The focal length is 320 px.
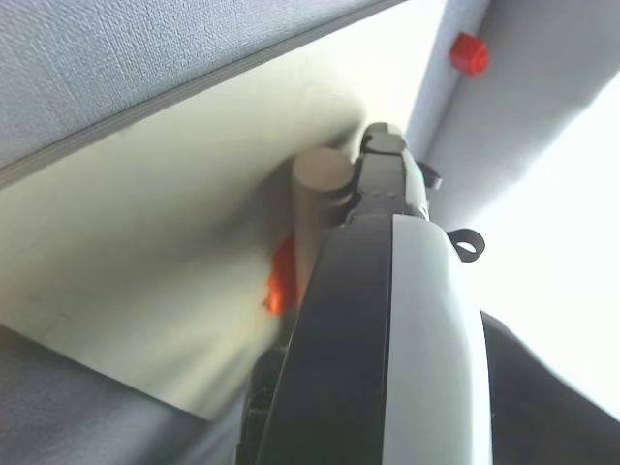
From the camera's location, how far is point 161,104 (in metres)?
0.084

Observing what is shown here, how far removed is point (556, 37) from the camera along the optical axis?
0.196 meters

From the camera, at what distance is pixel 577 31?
191 mm

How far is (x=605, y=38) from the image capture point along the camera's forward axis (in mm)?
189

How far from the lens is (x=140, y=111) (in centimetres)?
8.2

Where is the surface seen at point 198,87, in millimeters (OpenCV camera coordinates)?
(-37, -45, 89)

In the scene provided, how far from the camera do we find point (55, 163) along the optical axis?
7.3cm

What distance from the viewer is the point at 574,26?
0.190 metres

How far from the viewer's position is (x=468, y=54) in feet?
0.606

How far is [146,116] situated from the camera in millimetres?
82

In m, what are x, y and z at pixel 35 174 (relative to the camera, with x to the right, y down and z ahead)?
(-0.067, -0.016, 0.071)

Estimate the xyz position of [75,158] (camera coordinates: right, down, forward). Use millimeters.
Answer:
(-61, -21, 75)
